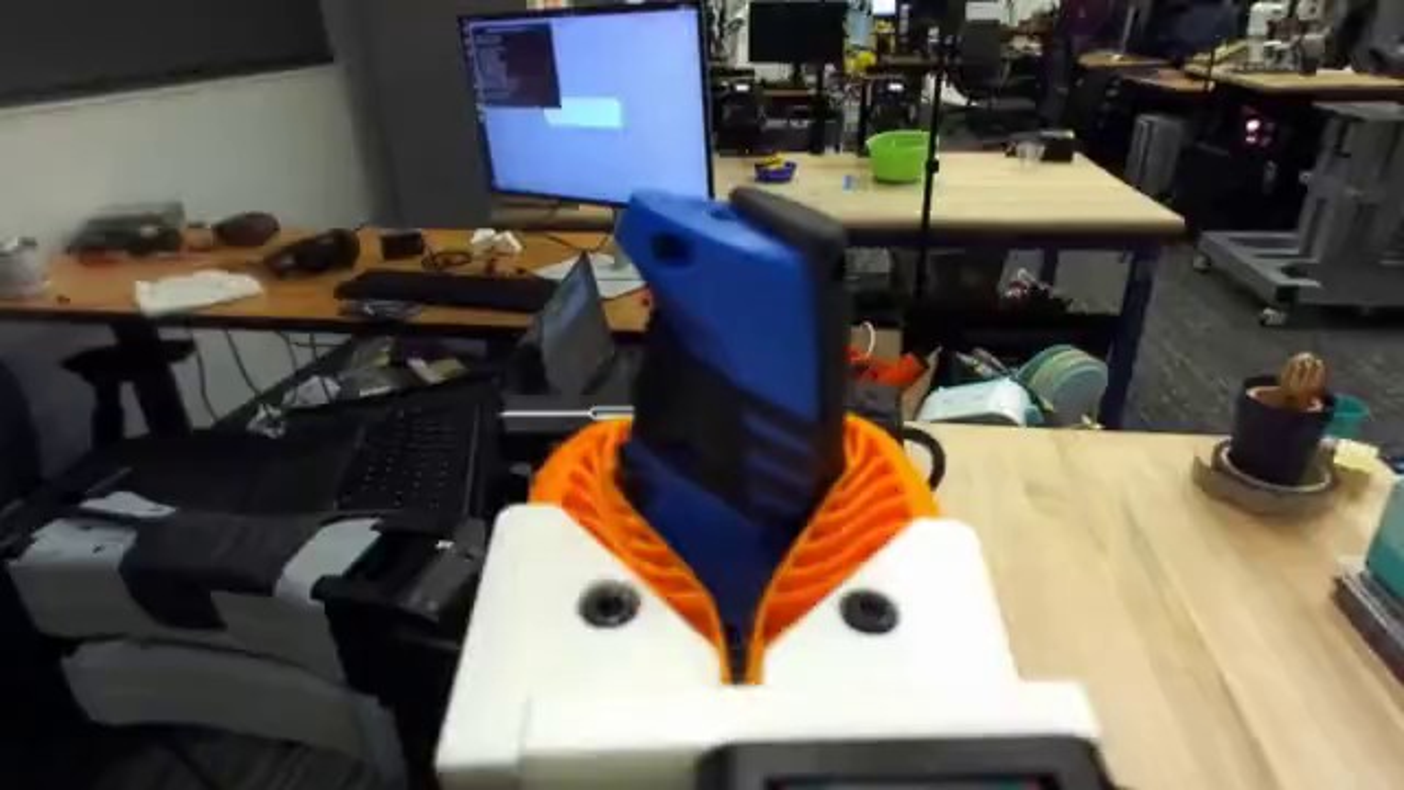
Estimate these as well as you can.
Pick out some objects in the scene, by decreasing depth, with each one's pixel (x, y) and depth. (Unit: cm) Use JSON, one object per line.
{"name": "gray metal cart", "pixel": [1345, 249], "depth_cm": 333.9}
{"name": "green basket", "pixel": [896, 156], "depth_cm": 251.2}
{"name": "black computer mouse", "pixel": [255, 229], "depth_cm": 194.9}
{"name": "white cloth", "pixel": [202, 288], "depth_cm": 165.4}
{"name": "black keyboard", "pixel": [525, 295], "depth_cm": 154.8}
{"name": "computer monitor", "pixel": [604, 106], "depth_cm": 145.9}
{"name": "black keyboard", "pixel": [420, 455], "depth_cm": 83.9}
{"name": "black plant pot", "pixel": [1271, 444], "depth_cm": 72.3}

